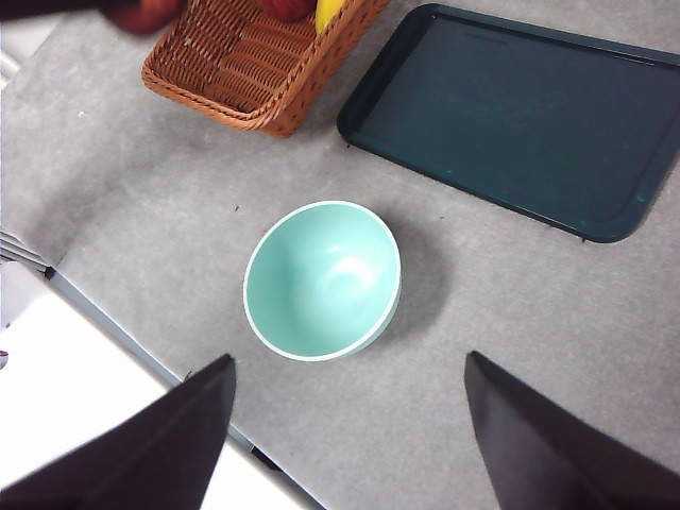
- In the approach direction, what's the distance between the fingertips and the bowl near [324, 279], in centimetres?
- It's 25.8 centimetres.
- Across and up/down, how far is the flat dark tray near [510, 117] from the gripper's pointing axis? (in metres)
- It's 0.132 metres right and 0.034 metres up in the gripper's frame.
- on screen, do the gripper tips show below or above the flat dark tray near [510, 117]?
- In the picture, the gripper tips are below the flat dark tray near [510, 117].
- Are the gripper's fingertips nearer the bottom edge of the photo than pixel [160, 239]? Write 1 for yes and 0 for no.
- 1.
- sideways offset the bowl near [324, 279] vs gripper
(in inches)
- 0.8 inches left, roughly.
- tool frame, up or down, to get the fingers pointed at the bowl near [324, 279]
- In the tool frame, the vertical direction toward the bowl near [324, 279] is down.
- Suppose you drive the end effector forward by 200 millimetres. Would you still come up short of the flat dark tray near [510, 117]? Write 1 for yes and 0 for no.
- 1
